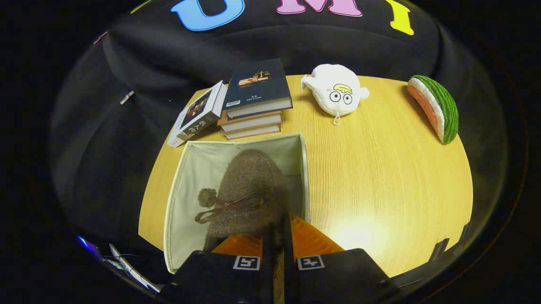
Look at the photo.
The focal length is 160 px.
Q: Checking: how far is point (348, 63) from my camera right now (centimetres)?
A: 56 centimetres
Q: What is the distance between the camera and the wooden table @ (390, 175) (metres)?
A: 0.29 metres
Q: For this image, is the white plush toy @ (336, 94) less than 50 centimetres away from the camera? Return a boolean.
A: True
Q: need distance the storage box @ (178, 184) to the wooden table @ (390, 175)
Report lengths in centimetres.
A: 43 centimetres
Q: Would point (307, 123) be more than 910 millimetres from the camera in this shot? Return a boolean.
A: False
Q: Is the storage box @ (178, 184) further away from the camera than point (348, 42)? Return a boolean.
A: False
